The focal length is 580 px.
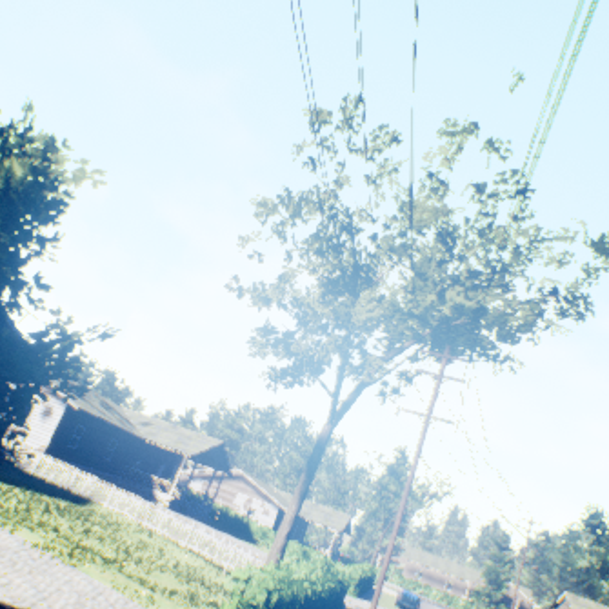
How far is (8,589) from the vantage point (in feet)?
37.8

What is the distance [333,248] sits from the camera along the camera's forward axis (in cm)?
2706

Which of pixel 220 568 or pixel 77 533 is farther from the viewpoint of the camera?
pixel 220 568

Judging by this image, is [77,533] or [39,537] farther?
[77,533]

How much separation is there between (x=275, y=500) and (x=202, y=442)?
13.6 m

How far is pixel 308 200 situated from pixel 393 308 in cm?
916

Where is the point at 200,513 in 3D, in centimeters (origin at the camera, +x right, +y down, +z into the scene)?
(-887, 1800, 4850)

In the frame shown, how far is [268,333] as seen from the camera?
2612 cm

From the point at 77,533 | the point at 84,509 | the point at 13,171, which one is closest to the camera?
the point at 13,171

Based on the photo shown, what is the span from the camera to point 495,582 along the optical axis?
7694 centimetres

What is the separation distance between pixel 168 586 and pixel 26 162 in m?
17.9

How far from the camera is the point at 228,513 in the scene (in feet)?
182

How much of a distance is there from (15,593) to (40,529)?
6.74 meters

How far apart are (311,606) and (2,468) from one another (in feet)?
50.8

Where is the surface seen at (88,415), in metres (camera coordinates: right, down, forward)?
(-15.00, 7.81, 39.69)

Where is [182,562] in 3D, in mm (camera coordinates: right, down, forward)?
(-5470, 11647, 25317)

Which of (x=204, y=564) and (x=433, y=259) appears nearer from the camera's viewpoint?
(x=433, y=259)

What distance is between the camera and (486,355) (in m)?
30.6

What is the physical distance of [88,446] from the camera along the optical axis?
40533mm

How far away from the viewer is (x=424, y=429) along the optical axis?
22035mm

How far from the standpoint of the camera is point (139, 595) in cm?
1563

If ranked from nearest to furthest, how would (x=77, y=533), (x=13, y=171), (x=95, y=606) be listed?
(x=13, y=171)
(x=95, y=606)
(x=77, y=533)

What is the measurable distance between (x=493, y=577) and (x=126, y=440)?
187ft
